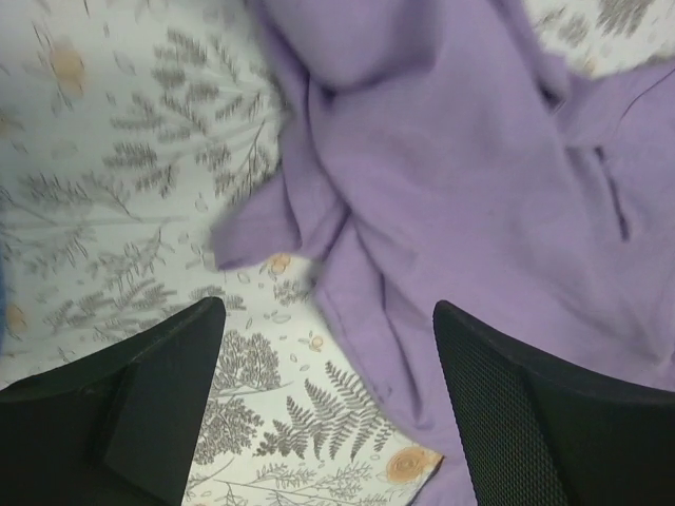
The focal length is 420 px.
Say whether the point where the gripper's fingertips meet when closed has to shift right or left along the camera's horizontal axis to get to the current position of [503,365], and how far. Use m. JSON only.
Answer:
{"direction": "right", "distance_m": 0.039}

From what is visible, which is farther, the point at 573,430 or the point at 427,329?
the point at 427,329

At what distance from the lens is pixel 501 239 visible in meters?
0.299

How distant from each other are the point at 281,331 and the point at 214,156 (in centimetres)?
11.7

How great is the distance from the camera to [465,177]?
264 millimetres

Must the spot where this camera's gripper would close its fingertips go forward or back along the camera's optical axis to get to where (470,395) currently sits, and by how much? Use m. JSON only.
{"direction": "back", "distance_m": 0.041}

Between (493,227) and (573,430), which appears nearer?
(573,430)

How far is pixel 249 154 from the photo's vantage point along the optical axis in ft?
0.741

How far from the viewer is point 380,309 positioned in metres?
0.287

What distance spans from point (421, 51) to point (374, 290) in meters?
0.152

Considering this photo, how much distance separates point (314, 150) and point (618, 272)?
0.293 metres

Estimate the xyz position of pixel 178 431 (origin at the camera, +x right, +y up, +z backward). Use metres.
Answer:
(-0.039, -0.046, -0.108)

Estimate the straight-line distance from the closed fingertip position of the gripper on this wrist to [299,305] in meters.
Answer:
0.120

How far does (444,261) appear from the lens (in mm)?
291

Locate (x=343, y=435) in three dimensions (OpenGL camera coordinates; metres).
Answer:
(0.011, -0.138, -0.318)

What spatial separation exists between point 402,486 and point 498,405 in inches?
12.61

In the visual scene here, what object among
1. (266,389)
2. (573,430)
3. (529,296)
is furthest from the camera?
(529,296)

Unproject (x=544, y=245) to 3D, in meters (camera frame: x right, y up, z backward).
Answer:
(0.165, 0.009, -0.314)

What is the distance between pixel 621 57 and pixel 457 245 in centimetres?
16.8

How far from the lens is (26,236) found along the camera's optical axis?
0.206 meters

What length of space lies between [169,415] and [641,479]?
94mm

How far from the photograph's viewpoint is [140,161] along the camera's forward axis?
0.211 meters

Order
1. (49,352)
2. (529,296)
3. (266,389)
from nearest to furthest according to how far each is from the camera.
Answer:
(49,352) < (266,389) < (529,296)

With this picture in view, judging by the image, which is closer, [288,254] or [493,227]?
[288,254]

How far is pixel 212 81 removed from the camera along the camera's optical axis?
20.8 cm

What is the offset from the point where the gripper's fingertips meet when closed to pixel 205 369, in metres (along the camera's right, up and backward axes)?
(-0.038, -0.017, 0.020)

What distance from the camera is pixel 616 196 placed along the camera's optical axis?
12.63 inches
